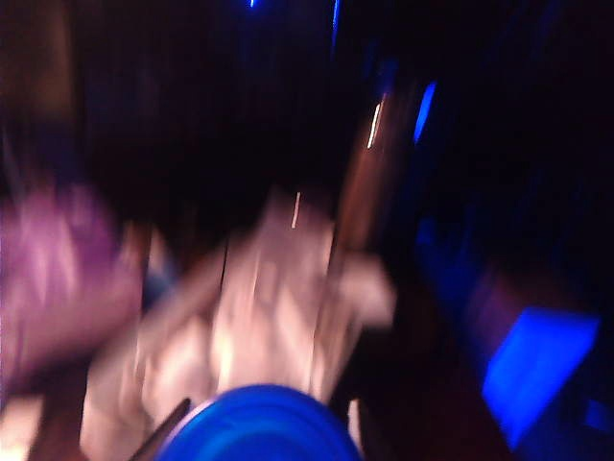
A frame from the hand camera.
Roughly how far is point [400, 351] from point [295, 305] in the actual scene? I need it in inches. Estimated: 5.9in.
Okay, point [236, 189] versus point [387, 304]: which one's closer to the camera? Point [387, 304] is nearer the lens.
Judge whether point [413, 303] lies more than 50in away from the camera. True or false? False.
I'm checking: point [75, 423] further than 30in from the camera? True or false? False.
